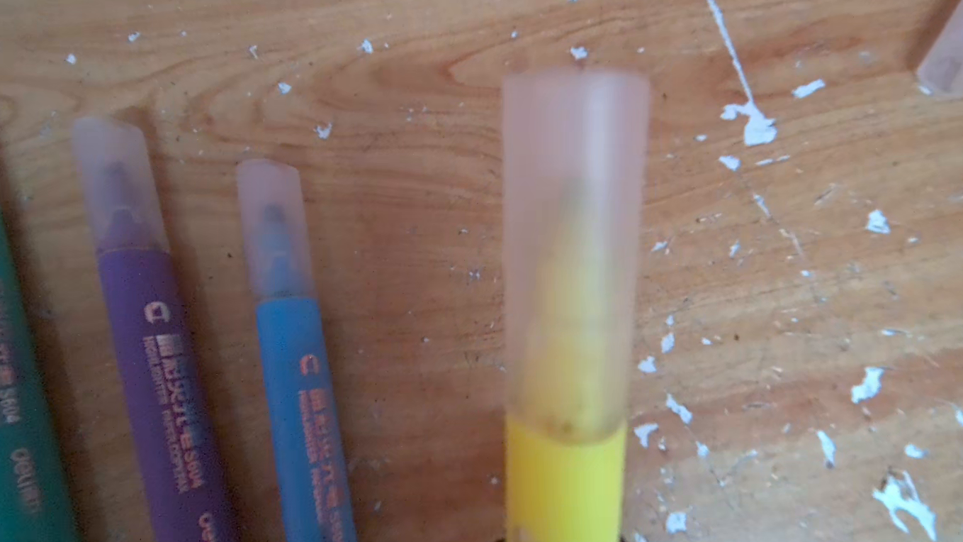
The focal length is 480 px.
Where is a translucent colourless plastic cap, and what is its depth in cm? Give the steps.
Pixel: (268, 181)
Edges: (265, 159), (284, 297)
Apparent size = sqrt((284 - 265)**2 + (297 - 159)**2) = 139 px
True size ~ 3.5 cm
Depth = focal length * true size / apparent size = 480 * 3.5 / 139 = 12.1 cm
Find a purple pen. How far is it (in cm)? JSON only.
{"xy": [155, 350], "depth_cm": 11.9}
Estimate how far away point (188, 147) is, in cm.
13.9
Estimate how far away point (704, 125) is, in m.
0.144
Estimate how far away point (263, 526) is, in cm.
12.4
